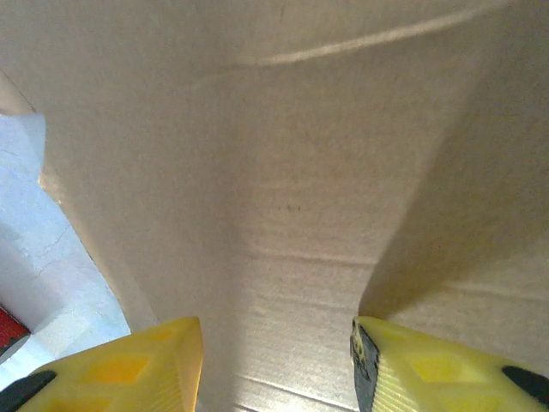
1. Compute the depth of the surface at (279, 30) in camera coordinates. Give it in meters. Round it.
~0.06 meters
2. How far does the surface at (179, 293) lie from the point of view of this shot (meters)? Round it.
~0.13 meters
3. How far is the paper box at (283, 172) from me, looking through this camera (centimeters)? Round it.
~8 centimeters
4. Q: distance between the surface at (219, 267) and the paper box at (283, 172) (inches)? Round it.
~2 inches
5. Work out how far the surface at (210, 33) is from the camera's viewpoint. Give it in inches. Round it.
~3 inches
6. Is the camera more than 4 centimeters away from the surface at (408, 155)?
yes
